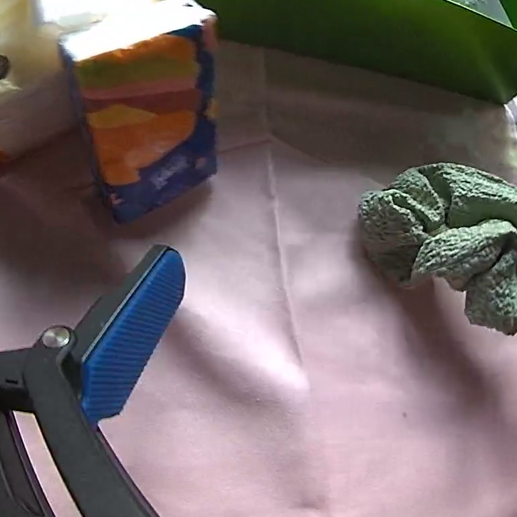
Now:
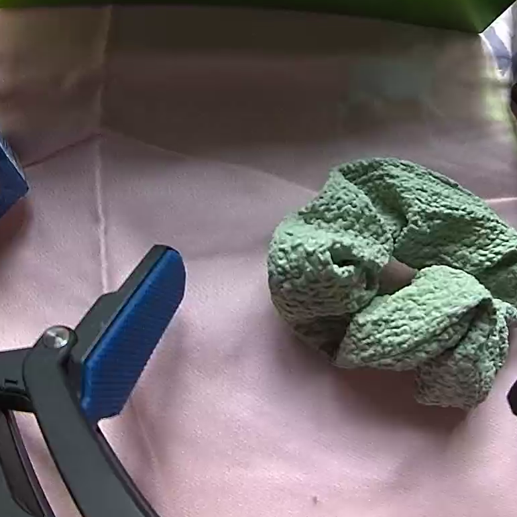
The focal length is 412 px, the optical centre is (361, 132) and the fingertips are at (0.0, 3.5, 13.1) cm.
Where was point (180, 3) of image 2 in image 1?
[312, 55]
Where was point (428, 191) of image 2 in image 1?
[471, 182]
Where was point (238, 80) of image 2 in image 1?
[355, 118]
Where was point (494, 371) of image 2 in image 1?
out of view
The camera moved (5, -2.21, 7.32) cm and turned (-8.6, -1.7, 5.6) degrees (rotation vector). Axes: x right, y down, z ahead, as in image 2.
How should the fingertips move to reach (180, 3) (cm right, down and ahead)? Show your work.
In image 1: (312, 55)
Lens distortion: too large to triangulate
Depth by eye ≈ 15.8 cm
Right of the camera ≈ -7.7 cm
Down from the camera ≈ -5.5 cm
Offset = (right, down, depth) - fingertips = (-7.7, -5.5, 15.8) - (0.0, 3.5, 13.1) = (-7.7, -9.0, 2.7) cm
Between the fingers? no
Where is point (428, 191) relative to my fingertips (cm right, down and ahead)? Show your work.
In image 1: (471, 182)
Lens distortion: too large to triangulate
Depth by eye ≈ 14.2 cm
Right of the camera = (x - centre x) · depth / focal length = (428 - 361) · 14.2 / 412 = 2.3 cm
Down from the camera = (y - centre y) · depth / focal length = (191 - 132) · 14.2 / 412 = 2.0 cm
Offset = (right, down, depth) - fingertips = (2.3, 2.0, 14.2) - (0.0, 3.5, 13.1) = (2.3, -1.5, 1.1) cm
Between the fingers? maybe
